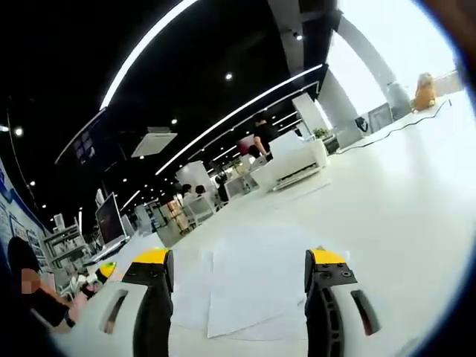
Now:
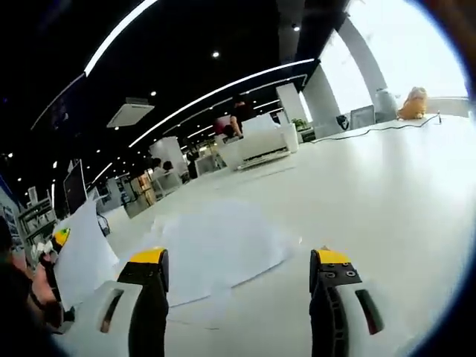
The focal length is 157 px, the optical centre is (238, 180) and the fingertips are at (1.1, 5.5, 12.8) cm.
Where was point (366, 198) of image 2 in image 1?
[398, 208]
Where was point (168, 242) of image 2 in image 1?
[213, 270]
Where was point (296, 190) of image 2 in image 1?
[336, 208]
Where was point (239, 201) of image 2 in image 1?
[279, 224]
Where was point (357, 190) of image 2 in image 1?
[389, 200]
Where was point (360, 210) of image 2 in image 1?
[393, 218]
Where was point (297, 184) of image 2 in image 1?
[335, 202]
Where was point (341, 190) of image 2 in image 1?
[375, 201]
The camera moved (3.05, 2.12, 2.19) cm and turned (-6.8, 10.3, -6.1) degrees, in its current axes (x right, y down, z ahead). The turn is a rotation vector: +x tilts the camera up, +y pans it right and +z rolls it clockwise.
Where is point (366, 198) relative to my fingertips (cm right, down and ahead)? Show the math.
In image 1: (398, 208)
Lens distortion: too large to triangulate
Estimated depth ≈ 16.5 cm
Right of the camera ≈ 17.9 cm
Down from the camera ≈ 2.6 cm
Offset = (right, down, depth) − fingertips = (17.9, 2.6, 16.5) − (1.1, 5.5, 12.8) = (16.8, -2.9, 3.7) cm
Between the fingers? no
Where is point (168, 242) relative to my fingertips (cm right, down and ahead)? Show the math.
In image 1: (213, 270)
Lens distortion: too large to triangulate
Estimated depth ≈ 26.6 cm
Right of the camera ≈ -13.6 cm
Down from the camera ≈ 11.9 cm
Offset = (right, down, depth) − fingertips = (-13.6, 11.9, 26.6) − (1.1, 5.5, 12.8) = (-14.7, 6.4, 13.8) cm
Between the fingers? no
